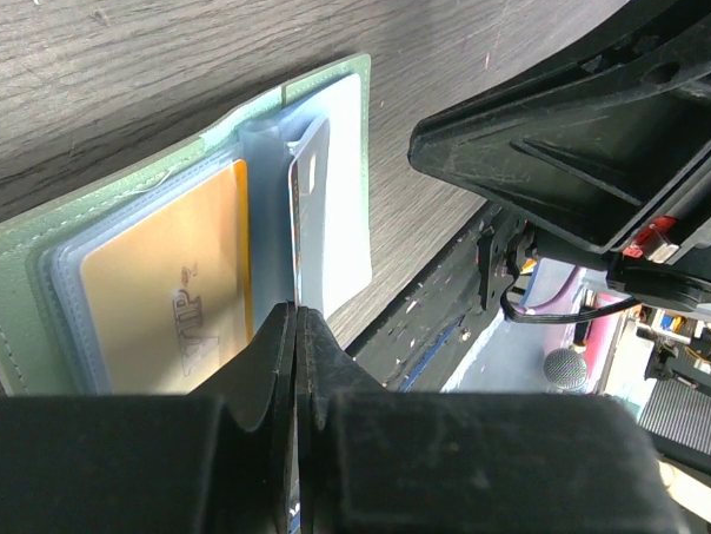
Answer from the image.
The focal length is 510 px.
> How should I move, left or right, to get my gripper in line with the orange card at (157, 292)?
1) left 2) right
1
